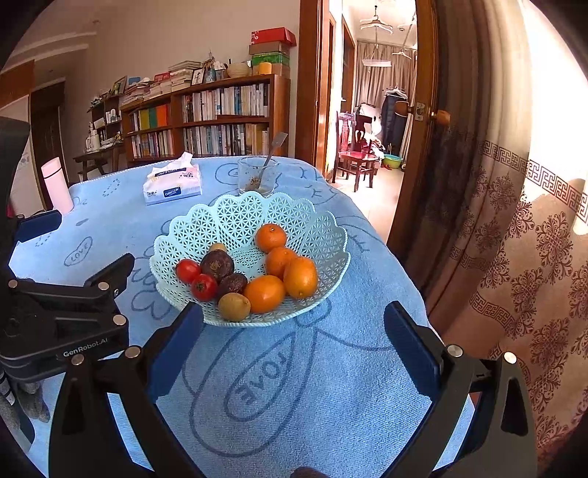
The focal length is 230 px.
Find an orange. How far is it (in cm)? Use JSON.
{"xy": [301, 278], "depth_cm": 20.6}
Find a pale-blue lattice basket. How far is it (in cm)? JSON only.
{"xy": [233, 220], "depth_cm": 31.5}
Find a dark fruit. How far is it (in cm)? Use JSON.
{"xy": [235, 282], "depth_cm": 20.9}
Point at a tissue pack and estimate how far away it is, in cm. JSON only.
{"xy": [172, 181], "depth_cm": 40.3}
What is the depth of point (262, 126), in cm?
121.6
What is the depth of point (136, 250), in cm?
28.9
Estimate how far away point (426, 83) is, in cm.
44.2
